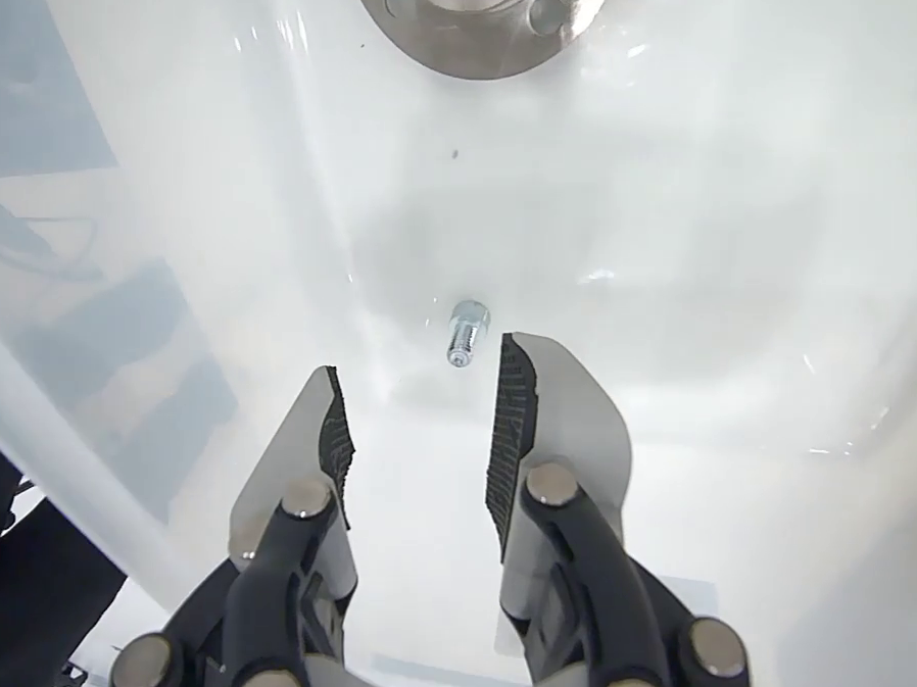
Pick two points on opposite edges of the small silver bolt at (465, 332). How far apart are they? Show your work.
Actual span ~ 2.2 cm
Opposite edges: (454, 366), (476, 302)
Span in pixels = sqrt((476 - 454)**2 + (366 - 302)**2) = 68 px
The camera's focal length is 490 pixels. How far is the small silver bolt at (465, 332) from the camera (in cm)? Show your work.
Distance = focal length * actual span / span in pixels = 490 * 2.2 / 68 = 15.9 cm
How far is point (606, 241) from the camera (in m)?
0.135
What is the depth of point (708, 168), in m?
0.117
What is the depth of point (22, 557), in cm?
71.0
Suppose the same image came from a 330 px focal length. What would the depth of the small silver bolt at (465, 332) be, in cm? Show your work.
Distance = focal length * actual span / span in pixels = 330 * 2.2 / 68 = 10.7 cm
